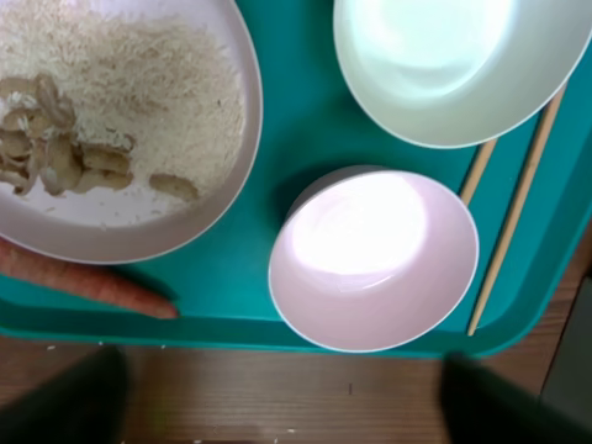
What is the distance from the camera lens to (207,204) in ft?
0.78

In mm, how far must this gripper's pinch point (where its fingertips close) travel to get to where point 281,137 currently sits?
165

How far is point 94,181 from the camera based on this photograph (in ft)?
0.71

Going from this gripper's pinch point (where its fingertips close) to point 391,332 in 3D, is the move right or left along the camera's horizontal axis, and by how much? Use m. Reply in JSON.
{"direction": "right", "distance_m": 0.064}

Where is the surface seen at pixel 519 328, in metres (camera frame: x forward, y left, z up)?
(0.302, -0.168, -0.080)

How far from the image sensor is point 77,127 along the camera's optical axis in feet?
0.66

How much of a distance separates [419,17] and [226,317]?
226mm

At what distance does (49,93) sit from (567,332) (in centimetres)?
39.7

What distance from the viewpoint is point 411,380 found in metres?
0.34

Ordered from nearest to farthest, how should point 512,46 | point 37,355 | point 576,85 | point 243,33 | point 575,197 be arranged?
point 243,33, point 512,46, point 576,85, point 575,197, point 37,355

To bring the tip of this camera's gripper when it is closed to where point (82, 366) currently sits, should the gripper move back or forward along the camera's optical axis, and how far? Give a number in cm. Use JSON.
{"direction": "back", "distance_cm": 1.9}

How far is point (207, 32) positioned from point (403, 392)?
1.029 feet

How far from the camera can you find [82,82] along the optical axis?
197 millimetres

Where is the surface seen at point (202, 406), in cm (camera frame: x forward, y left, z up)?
(32.9, 7.7, -15.3)

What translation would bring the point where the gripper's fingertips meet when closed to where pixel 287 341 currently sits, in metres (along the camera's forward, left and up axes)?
(0.195, 0.003, -0.052)

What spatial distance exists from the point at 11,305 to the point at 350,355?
0.816 feet

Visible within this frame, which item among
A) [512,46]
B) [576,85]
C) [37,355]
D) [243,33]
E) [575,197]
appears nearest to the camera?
[243,33]

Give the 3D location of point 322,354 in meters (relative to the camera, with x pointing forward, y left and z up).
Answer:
(0.318, -0.021, -0.105)

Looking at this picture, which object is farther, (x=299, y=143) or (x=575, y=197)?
(x=575, y=197)

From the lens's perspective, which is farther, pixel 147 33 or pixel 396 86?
pixel 396 86

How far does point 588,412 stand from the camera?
12.25 inches

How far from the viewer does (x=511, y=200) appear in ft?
0.88

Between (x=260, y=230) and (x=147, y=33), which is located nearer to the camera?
(x=147, y=33)

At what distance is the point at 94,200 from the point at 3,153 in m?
0.05

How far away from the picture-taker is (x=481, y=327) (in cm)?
31.4

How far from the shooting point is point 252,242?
265 mm

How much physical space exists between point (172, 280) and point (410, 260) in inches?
6.40
